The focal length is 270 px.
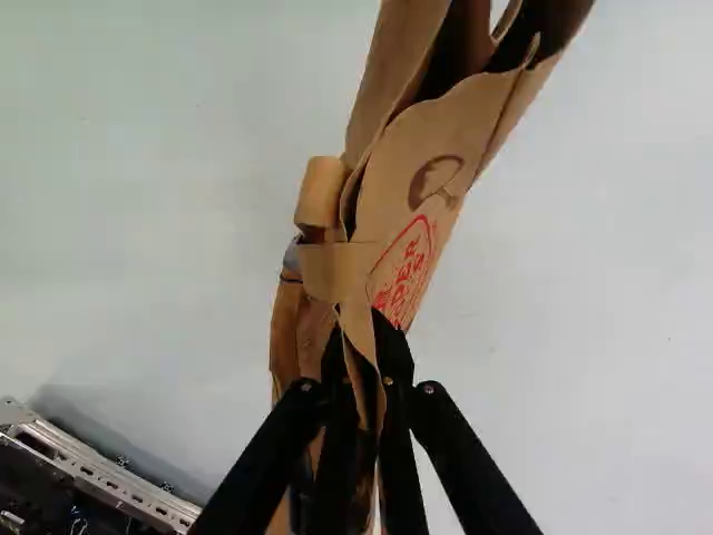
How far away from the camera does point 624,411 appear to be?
765 millimetres

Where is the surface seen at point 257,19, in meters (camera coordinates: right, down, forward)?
(-0.190, -0.450, 0.449)

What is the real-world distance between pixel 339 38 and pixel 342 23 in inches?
1.02

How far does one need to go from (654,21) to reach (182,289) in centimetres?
124.1

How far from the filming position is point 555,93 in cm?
57.2

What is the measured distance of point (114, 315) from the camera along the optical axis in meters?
0.482

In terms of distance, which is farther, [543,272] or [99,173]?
[543,272]

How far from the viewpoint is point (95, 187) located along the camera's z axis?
445 mm

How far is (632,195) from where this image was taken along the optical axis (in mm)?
652

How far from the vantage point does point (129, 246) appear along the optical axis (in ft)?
1.542

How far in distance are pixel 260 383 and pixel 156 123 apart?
0.515 meters

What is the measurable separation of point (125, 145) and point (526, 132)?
775mm

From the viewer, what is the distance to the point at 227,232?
496 mm

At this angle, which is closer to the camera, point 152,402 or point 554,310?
point 152,402

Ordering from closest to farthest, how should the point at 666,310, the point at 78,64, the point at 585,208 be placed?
1. the point at 78,64
2. the point at 585,208
3. the point at 666,310

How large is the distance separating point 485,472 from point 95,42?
2.438 feet

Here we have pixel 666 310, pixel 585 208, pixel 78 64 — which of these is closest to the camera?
pixel 78 64

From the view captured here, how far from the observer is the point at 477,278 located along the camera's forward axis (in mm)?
607

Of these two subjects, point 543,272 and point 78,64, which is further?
point 543,272

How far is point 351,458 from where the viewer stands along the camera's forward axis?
0.313ft

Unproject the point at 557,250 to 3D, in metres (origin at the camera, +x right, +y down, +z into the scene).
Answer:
(0.455, -0.069, 0.635)

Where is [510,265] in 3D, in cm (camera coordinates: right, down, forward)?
(33.2, -3.1, 61.8)

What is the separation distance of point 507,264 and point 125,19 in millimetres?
851
